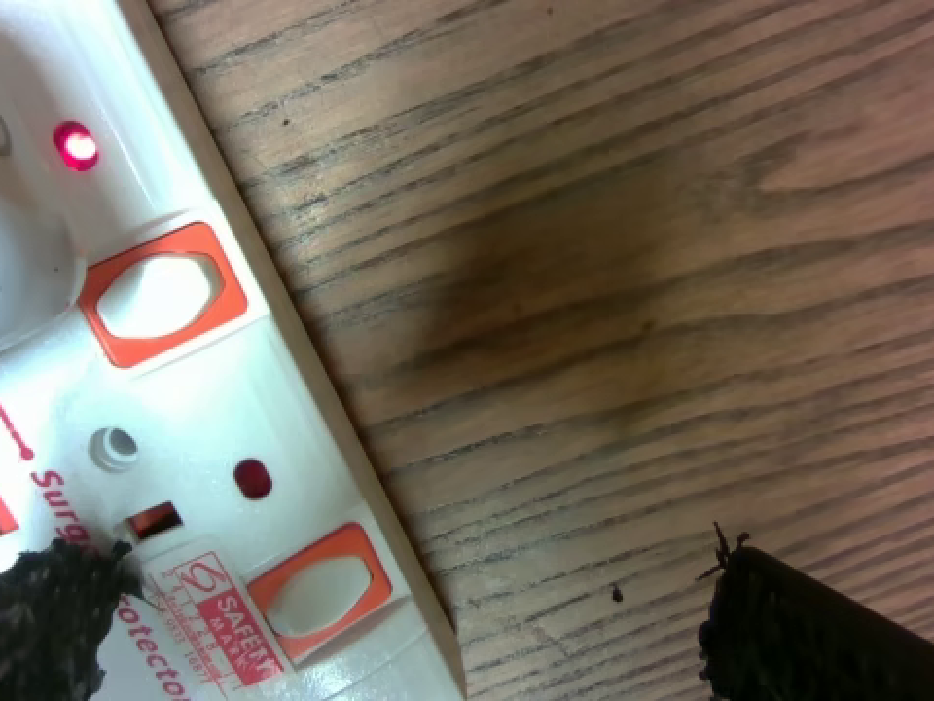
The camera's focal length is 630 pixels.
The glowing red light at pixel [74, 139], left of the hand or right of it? Measured against the claw, the glowing red light at pixel [74, 139] lies left.
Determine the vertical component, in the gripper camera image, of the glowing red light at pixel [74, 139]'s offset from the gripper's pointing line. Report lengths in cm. Looking through the wrist camera, the vertical separation between the gripper's forward line and the glowing red light at pixel [74, 139] is 6.1 cm up.
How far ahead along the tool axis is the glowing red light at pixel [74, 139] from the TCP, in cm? Only counting the approach direction, the glowing red light at pixel [74, 139] is forward of the fingertip plane by 1.9 cm.
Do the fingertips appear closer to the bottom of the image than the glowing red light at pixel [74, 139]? Yes.
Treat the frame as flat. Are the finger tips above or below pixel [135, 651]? The finger tips appear above pixel [135, 651] in the frame.
